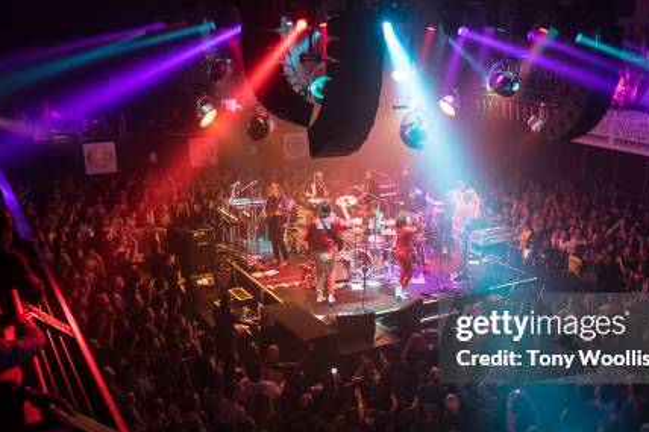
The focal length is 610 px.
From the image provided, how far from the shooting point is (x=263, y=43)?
6332 mm

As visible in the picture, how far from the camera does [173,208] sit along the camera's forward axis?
1359 centimetres

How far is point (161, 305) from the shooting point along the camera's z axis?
8.26m

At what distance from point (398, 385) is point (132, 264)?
17.0 feet

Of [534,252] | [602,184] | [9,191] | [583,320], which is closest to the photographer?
[9,191]

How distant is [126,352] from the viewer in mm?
6584

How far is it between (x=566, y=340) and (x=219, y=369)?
4.70 metres

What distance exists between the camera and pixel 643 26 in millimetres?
16070

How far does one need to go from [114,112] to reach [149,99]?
107 cm

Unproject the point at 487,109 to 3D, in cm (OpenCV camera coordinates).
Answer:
(516, -336, 1918)

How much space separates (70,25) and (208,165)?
16.6 ft

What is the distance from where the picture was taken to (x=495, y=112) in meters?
18.9

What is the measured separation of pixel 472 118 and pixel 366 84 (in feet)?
48.0

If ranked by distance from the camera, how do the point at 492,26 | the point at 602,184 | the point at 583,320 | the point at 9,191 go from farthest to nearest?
the point at 602,184
the point at 583,320
the point at 492,26
the point at 9,191

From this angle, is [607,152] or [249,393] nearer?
[249,393]

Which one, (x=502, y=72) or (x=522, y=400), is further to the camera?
(x=502, y=72)

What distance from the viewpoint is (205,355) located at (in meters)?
6.68

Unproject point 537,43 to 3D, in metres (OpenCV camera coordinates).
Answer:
(2.70, -2.19, 7.67)

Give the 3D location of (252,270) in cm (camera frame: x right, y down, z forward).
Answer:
(-145, 111, 1241)

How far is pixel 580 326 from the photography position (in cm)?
861

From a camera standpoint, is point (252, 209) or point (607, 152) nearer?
point (252, 209)

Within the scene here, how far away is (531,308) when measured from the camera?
360 inches

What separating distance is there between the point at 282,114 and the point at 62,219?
21.5ft
